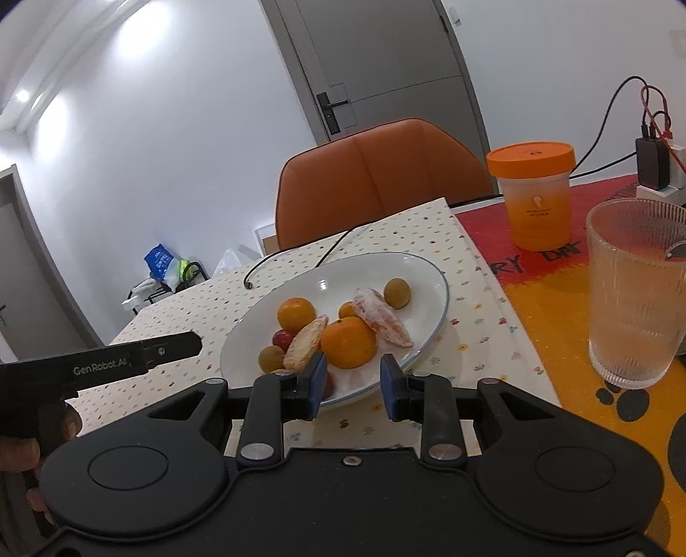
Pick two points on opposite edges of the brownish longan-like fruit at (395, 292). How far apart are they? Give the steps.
Actual span ~ 2.7 cm
Edges: (387, 283), (407, 304)
Span in the image = sqrt((407 - 387)**2 + (304 - 283)**2) = 29 px
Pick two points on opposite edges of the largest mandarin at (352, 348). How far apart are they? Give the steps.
Actual span ~ 4.1 cm
Edges: (333, 322), (365, 364)
Span in the image = sqrt((365 - 333)**2 + (364 - 322)**2) = 53 px
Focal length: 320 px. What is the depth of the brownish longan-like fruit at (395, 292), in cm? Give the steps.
Distance from the camera = focal length * actual span / span in the image = 320 * 2.7 / 29 = 29.8 cm
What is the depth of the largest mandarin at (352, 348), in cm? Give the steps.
Distance from the camera = focal length * actual span / span in the image = 320 * 4.1 / 53 = 24.8 cm
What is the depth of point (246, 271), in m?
0.559
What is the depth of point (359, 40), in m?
1.287
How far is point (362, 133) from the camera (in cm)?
70.5
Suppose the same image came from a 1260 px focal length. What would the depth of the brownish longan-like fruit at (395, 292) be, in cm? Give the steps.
Distance from the camera = focal length * actual span / span in the image = 1260 * 2.7 / 29 = 117.3 cm
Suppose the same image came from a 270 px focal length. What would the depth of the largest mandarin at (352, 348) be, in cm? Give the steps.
Distance from the camera = focal length * actual span / span in the image = 270 * 4.1 / 53 = 20.9 cm
